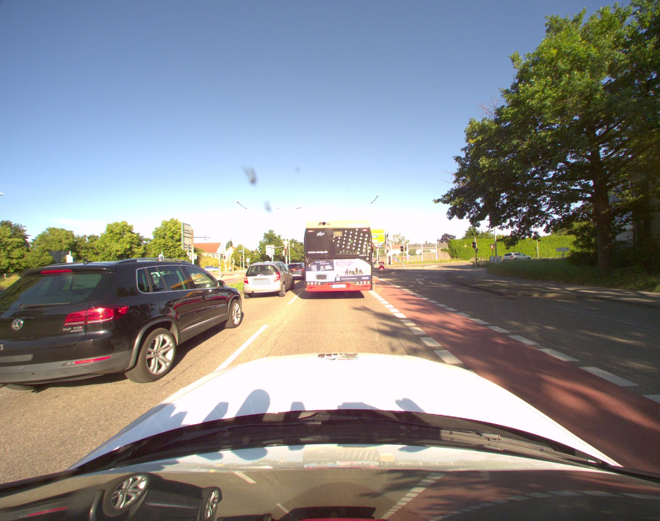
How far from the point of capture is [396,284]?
15.0m

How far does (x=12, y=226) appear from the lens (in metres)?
59.9

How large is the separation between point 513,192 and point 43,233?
3932 inches

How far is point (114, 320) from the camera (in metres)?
2.95

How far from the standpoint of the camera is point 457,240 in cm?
6498

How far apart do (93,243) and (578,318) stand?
74556 mm

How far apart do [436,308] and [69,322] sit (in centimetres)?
780

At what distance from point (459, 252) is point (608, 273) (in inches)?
2232

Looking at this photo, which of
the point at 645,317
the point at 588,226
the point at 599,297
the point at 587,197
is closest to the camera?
the point at 645,317

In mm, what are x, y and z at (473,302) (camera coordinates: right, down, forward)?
(4883, 1491, 8648)

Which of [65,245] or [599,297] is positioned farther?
[65,245]

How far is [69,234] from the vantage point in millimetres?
56294

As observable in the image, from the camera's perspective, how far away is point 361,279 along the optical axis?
30.2ft

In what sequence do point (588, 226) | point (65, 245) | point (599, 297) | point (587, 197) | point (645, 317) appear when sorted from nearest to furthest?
point (645, 317), point (599, 297), point (587, 197), point (588, 226), point (65, 245)

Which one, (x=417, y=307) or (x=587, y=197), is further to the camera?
(x=587, y=197)

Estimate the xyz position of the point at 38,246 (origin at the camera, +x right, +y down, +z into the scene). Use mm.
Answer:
(-64093, -2738, 53367)

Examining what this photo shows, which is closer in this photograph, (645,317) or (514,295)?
(645,317)

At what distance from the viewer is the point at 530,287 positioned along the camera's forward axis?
10.8m

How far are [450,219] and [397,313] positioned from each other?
1072cm

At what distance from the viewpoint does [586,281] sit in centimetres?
1099

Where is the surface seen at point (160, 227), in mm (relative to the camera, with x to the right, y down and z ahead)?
(-39893, -7076, 56668)

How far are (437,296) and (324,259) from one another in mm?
4902

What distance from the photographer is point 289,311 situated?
7.41 meters
